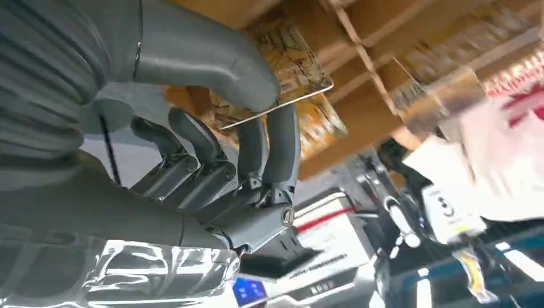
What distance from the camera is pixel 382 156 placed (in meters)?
2.103

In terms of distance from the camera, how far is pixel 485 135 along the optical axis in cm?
79.0

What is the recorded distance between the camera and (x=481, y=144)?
790mm

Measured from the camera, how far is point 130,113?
139.1 cm

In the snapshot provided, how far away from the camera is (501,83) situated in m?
0.778

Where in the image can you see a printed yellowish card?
[291,67]
